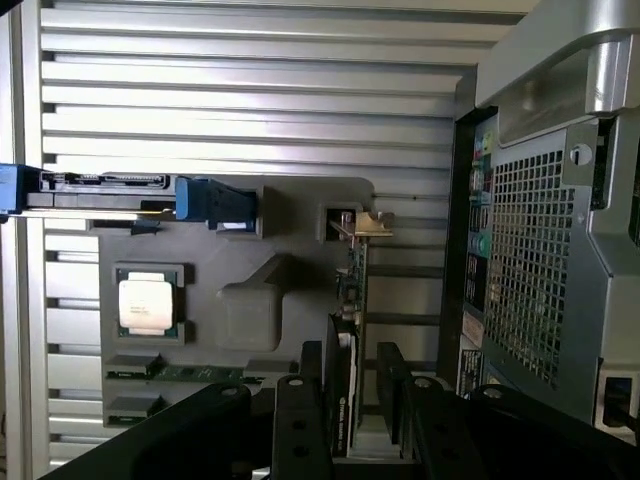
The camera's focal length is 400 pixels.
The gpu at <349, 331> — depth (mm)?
244 mm.
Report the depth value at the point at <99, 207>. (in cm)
16.1 cm.
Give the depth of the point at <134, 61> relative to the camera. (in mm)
309 mm.
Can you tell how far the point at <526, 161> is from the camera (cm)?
21.5 cm.
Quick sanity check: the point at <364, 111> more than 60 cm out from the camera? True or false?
False.
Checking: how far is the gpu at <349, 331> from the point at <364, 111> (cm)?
17.2 cm.
